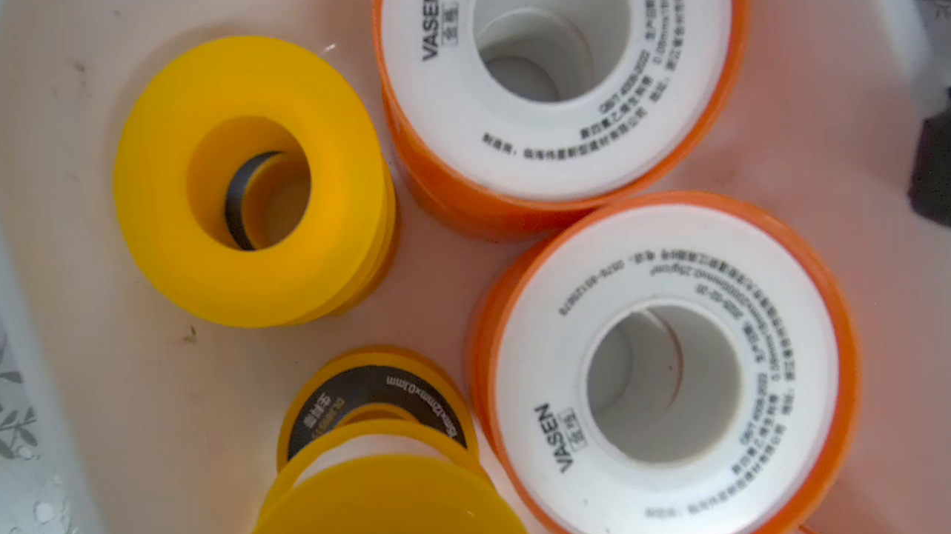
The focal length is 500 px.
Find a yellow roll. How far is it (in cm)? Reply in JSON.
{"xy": [245, 97], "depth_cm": 10.9}
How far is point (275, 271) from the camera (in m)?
0.108
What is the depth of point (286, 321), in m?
0.109
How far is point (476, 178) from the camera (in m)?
0.102
